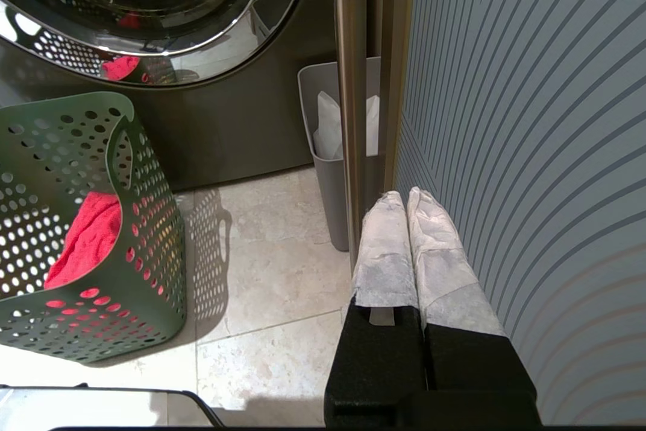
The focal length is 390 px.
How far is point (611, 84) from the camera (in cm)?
16.8
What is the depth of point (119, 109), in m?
0.69
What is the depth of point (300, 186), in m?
0.95
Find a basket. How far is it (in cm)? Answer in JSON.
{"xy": [137, 290], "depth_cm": 58.6}
